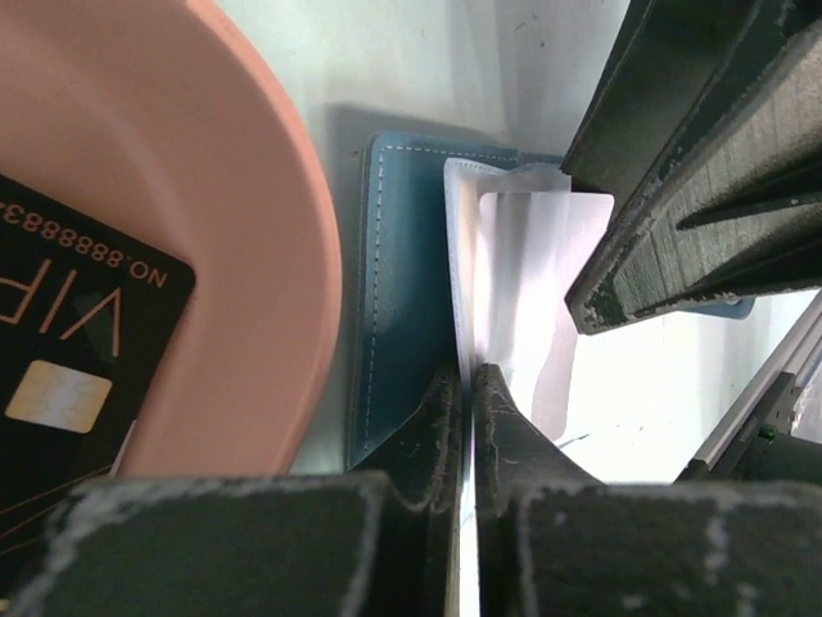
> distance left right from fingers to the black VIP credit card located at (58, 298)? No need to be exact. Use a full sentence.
The off-center distance of the black VIP credit card located at (58, 298) from the gripper centerline is 6 cm left.
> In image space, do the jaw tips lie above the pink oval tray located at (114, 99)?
No.
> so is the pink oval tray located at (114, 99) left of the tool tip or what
Yes.
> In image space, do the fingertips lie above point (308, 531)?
Yes.
